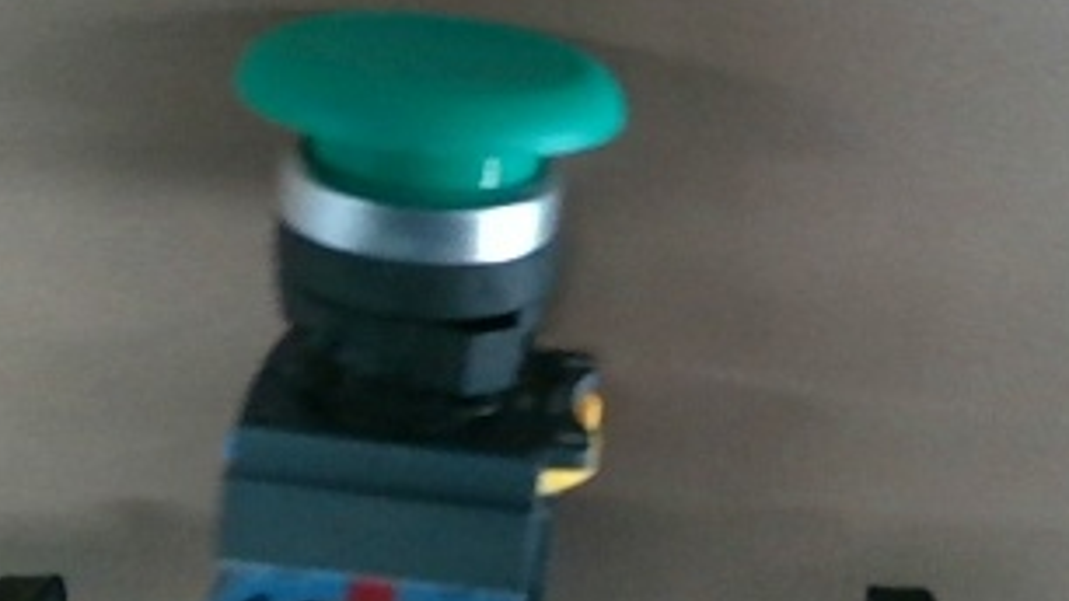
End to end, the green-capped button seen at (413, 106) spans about 1.5 inches.
